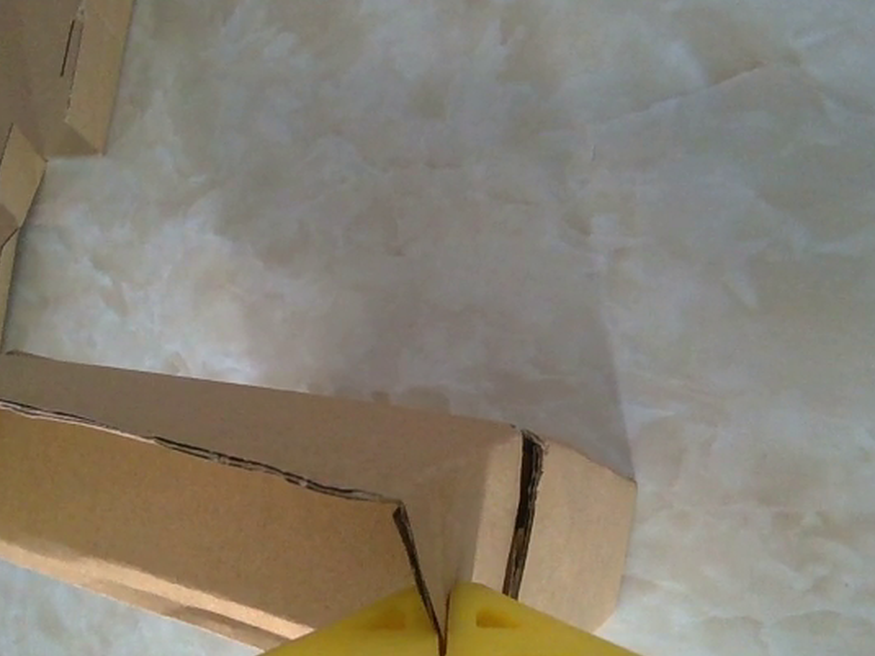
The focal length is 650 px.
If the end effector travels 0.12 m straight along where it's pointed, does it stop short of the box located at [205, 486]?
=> No
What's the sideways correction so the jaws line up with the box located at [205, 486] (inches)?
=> left 2.0
